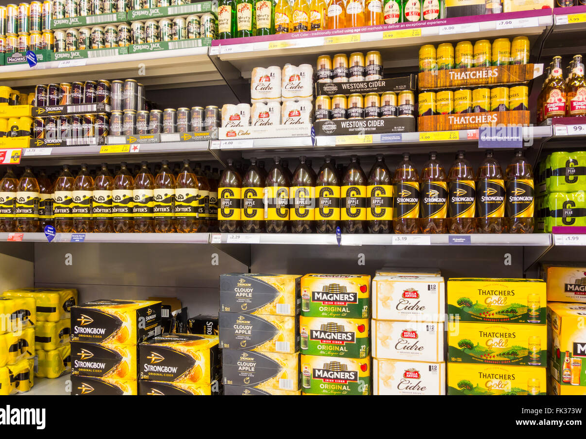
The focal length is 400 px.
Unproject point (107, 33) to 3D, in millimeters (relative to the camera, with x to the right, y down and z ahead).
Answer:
(-1056, -1059, 2276)

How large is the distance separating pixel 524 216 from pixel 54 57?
8.56ft

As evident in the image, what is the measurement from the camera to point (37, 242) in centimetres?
298

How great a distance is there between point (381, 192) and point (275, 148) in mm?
650

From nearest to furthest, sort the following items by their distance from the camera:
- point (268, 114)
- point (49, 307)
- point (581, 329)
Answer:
1. point (581, 329)
2. point (268, 114)
3. point (49, 307)

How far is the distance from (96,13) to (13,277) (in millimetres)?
1827

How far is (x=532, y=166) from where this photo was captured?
2.22m

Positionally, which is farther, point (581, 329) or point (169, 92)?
point (169, 92)

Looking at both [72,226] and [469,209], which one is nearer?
[469,209]

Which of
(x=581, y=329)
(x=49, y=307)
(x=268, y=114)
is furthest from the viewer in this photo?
(x=49, y=307)

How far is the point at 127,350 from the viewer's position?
205 cm

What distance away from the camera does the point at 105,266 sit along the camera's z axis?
2.80 metres

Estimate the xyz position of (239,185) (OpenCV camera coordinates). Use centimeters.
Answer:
(-30, -19, 223)

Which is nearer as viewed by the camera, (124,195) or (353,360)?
(353,360)

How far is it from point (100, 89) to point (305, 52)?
1.19 meters

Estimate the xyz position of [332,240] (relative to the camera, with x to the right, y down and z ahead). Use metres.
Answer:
(0.18, 0.10, 1.90)

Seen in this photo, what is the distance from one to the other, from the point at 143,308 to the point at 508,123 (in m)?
2.01

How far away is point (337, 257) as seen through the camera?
2.50 m

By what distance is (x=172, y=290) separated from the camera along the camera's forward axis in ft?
8.85

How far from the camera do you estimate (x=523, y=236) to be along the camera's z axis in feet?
5.76

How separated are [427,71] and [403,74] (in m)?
0.50

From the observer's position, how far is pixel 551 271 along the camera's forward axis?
6.39 ft

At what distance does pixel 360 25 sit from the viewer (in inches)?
81.0
